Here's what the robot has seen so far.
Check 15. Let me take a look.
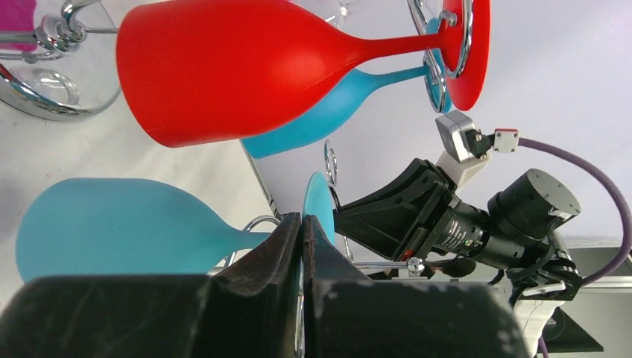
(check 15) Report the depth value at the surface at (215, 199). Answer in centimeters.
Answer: 52.7 centimeters
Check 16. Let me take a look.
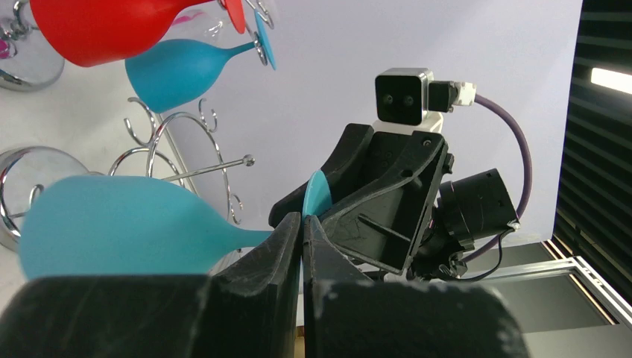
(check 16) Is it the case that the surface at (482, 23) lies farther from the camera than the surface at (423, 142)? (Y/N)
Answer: Y
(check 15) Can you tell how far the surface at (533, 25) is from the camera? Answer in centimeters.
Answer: 52.5 centimeters
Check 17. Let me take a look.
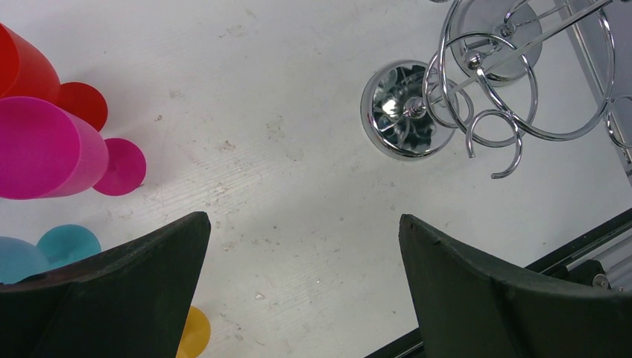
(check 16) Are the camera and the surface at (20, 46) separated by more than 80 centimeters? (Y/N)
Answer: N
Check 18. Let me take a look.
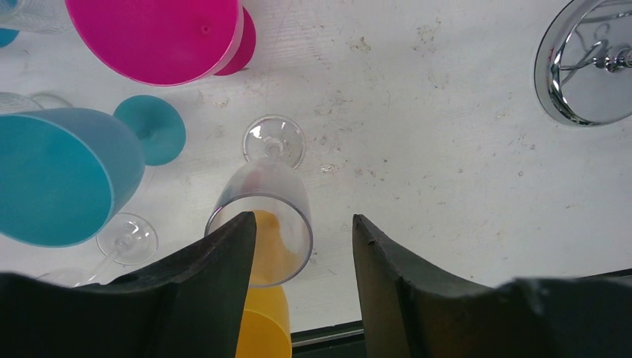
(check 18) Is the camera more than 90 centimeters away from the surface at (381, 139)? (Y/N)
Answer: N
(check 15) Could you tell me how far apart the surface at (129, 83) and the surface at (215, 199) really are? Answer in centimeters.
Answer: 39.4 centimeters
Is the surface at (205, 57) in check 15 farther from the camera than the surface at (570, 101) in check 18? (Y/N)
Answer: N
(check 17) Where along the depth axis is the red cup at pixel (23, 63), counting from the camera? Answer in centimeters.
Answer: 25.8 centimeters
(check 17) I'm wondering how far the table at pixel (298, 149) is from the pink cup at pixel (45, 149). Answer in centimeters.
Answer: 27.6 centimeters
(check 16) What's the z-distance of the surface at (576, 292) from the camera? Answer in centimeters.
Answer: 277.0 centimeters
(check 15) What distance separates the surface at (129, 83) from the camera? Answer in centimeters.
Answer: 14.8 centimeters
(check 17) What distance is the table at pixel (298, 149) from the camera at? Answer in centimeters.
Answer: 45.2 centimeters
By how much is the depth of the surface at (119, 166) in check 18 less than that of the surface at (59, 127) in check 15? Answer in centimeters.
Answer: 9.5 centimeters
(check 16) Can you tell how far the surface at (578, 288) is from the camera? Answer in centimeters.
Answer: 280.4 centimeters
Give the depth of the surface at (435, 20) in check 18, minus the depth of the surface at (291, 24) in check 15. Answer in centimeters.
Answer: 17.2 centimeters
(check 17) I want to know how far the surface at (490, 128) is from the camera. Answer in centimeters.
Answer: 50.1 centimeters
